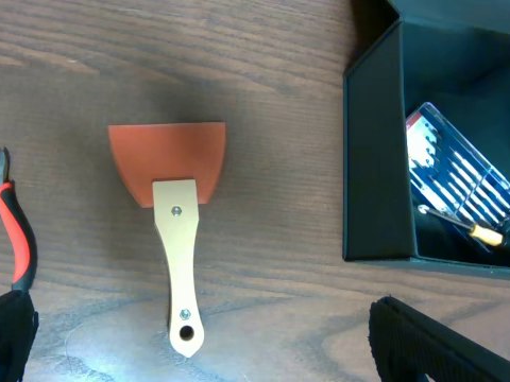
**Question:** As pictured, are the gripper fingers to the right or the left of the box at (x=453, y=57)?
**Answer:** Left.

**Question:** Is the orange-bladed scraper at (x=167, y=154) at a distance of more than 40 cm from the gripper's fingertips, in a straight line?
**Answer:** No.

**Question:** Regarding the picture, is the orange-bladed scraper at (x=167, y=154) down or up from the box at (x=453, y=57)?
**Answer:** Down.

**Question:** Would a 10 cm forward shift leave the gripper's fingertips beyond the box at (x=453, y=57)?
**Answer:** No.

